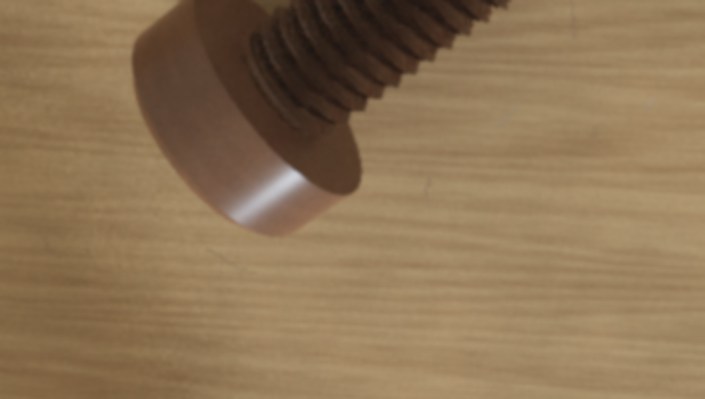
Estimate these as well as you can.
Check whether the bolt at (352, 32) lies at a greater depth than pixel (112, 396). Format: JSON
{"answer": false}
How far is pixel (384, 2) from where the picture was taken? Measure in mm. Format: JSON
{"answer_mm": 151}
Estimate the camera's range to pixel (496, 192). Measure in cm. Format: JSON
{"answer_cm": 19}
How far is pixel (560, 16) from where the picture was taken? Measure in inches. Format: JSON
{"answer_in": 7}
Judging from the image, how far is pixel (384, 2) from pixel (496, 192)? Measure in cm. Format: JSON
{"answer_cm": 5}
